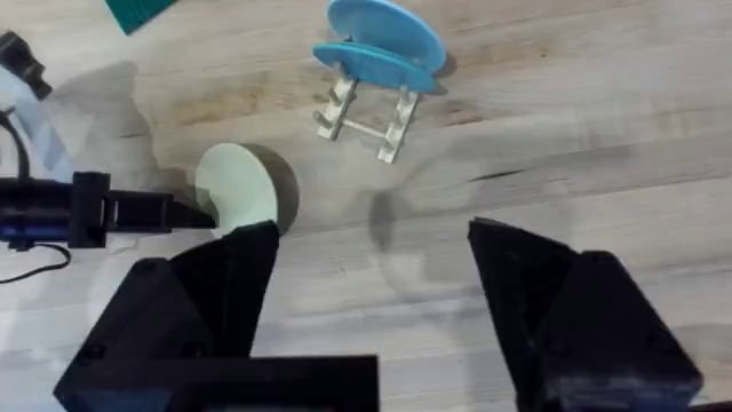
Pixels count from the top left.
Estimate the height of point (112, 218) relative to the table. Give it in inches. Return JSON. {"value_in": 4.0}
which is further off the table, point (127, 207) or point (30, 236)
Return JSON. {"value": "point (30, 236)"}
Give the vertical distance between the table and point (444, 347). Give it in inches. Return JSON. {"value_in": 0.0}
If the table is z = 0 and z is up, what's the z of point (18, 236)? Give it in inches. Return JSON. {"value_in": 4.9}
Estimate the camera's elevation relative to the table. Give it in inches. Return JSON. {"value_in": 17.4}
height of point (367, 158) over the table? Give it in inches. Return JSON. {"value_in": 0.0}
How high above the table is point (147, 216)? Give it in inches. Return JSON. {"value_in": 3.4}
